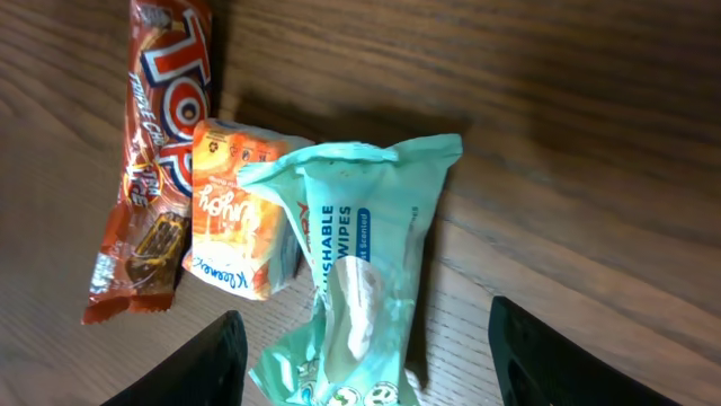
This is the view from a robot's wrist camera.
The Euclidean distance from the surface at (510, 62) to the surface at (545, 23) measures 0.7 in.
Depth-wise, of the surface at (257, 115) and the surface at (510, 62), the nearer is the surface at (510, 62).
The surface at (545, 23) sits 5.2 in from the camera.
The 3D distance between the surface at (549, 206) and the surface at (472, 275) comes to 1.6 in.
The range from the camera to the surface at (472, 275) is 6.1 in.
The surface at (483, 51) lies at a distance from the surface at (541, 91) of about 1.1 in.
The range from the camera to the surface at (541, 91) is 5.3 in.
